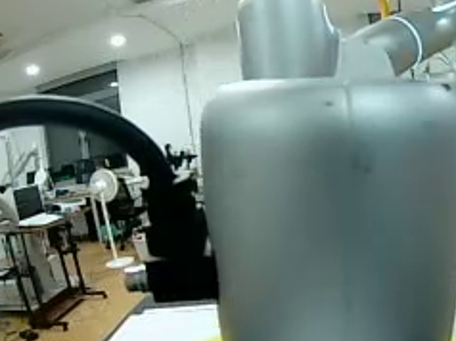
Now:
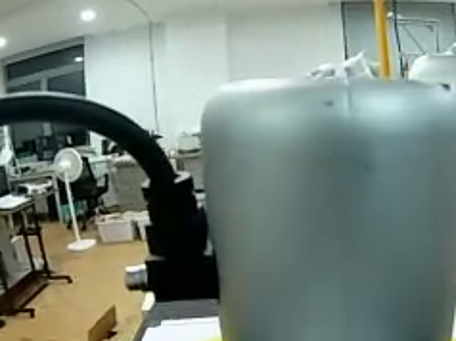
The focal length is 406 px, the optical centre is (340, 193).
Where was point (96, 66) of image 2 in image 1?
[130, 90]
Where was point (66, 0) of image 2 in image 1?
[94, 27]
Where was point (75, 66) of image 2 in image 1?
[110, 91]
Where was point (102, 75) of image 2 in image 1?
[136, 99]
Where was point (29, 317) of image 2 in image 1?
[63, 330]
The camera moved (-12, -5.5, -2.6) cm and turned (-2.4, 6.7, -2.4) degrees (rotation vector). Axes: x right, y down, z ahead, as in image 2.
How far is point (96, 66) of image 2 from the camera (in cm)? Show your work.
In image 1: (130, 90)
Lens distortion: too large to triangulate
Depth by eye ≈ 465.8 cm
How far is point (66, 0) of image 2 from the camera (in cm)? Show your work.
In image 1: (94, 27)
Lens distortion: too large to triangulate
Depth by eye ≈ 319.7 cm
